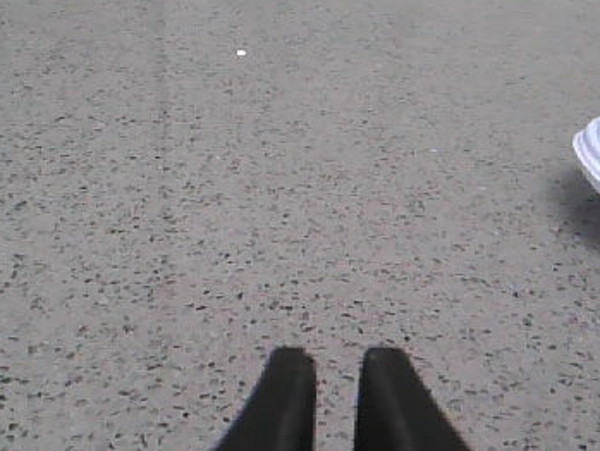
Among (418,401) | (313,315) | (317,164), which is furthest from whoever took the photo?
(317,164)

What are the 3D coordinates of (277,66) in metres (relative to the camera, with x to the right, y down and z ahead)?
(-0.012, -0.081, 0.430)

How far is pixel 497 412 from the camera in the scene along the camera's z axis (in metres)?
0.224

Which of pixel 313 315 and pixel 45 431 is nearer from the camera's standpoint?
pixel 45 431

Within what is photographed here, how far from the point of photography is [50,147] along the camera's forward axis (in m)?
0.332

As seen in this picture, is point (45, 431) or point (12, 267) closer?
point (45, 431)

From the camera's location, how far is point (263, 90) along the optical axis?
40.0cm

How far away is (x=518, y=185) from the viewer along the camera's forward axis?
1.109 feet

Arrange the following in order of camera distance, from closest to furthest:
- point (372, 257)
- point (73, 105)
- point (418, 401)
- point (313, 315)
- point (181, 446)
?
1. point (418, 401)
2. point (181, 446)
3. point (313, 315)
4. point (372, 257)
5. point (73, 105)

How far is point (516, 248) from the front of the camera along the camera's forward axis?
0.295m

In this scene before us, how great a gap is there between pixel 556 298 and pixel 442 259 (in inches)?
1.53

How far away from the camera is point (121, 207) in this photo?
0.976 feet

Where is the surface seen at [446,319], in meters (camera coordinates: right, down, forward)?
(0.044, 0.028, 0.257)

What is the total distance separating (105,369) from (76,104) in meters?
0.173

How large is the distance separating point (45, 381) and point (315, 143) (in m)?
0.167

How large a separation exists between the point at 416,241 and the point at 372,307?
4.3 cm

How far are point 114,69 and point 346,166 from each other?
13.7 centimetres

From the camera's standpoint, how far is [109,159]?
32.8 centimetres

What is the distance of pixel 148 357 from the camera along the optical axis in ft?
0.763

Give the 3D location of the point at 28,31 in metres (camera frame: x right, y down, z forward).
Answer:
(-0.140, -0.100, 0.441)

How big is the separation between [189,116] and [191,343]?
6.02 inches

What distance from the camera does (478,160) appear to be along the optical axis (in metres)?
0.353

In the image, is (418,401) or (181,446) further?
(181,446)
